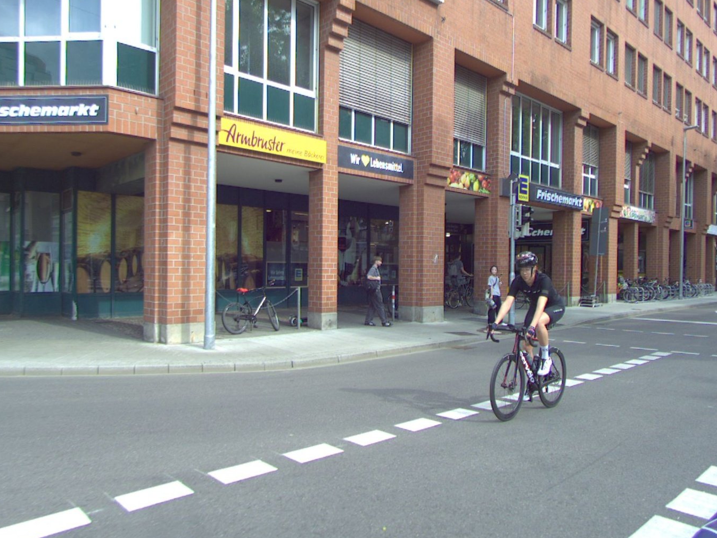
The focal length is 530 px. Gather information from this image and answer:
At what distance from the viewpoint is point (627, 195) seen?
24675 mm

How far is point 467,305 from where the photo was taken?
19501mm

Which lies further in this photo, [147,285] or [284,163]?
[284,163]

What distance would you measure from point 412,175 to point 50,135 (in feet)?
29.4

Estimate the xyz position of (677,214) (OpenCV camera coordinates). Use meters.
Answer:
(16.74, -2.80, 30.24)

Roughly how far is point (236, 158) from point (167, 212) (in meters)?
2.41

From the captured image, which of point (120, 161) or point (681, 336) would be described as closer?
point (120, 161)

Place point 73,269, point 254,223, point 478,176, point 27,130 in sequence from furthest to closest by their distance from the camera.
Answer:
point 478,176
point 254,223
point 73,269
point 27,130

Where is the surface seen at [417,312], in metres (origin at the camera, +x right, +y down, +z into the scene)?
(1.56, 1.14, 14.76)

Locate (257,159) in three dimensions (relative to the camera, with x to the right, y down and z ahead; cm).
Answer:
(-218, -228, 1120)

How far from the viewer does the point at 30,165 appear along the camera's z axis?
1158cm

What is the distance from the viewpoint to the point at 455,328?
13450 mm

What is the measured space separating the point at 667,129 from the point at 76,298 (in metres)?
28.6

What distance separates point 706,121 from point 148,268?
35381mm

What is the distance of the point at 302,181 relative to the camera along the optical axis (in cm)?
1442

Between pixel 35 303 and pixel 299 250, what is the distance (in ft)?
25.9

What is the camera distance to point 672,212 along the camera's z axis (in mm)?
29582

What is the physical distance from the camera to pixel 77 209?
11.8 meters

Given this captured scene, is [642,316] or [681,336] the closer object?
[681,336]

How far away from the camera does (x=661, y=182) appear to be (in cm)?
2986

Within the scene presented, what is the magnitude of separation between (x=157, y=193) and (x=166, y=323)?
2279 mm

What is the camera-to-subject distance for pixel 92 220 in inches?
476

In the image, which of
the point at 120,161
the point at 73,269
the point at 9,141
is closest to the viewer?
the point at 9,141
